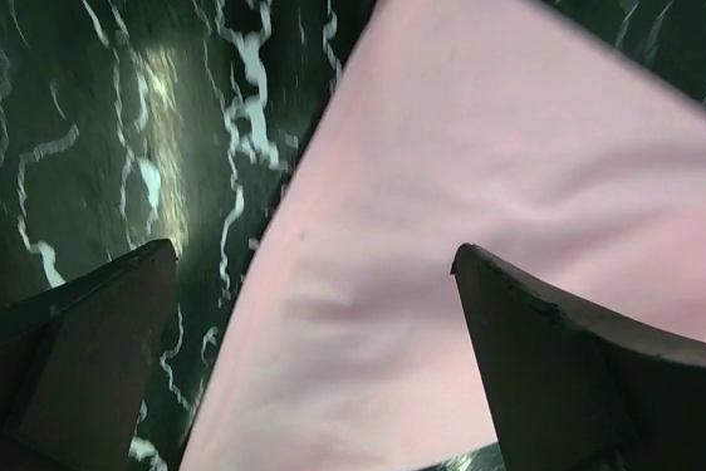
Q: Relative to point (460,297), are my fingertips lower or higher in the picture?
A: The fingertips are higher in the picture.
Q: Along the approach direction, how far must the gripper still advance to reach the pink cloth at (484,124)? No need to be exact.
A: About 10 centimeters along the axis.
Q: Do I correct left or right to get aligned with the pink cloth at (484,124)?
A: Right, no doubt.
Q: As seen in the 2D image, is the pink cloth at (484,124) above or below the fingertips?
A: In the 2D image, the pink cloth at (484,124) is above the fingertips.
